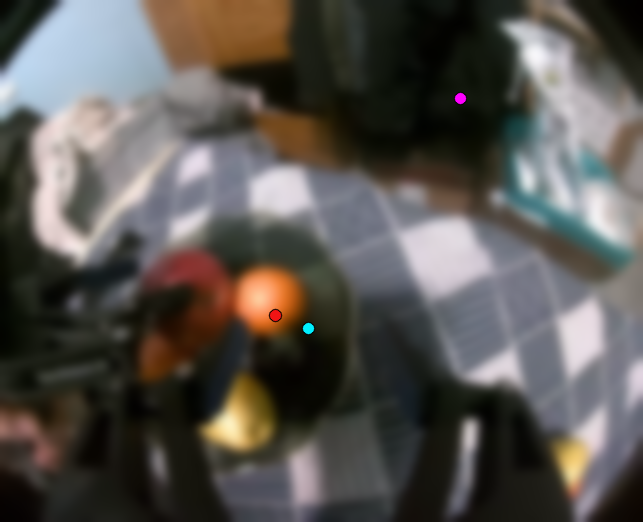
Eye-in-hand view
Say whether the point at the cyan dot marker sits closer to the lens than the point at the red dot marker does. no
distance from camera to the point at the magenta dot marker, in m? 0.337 m
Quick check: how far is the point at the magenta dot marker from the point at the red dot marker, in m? 0.498 m
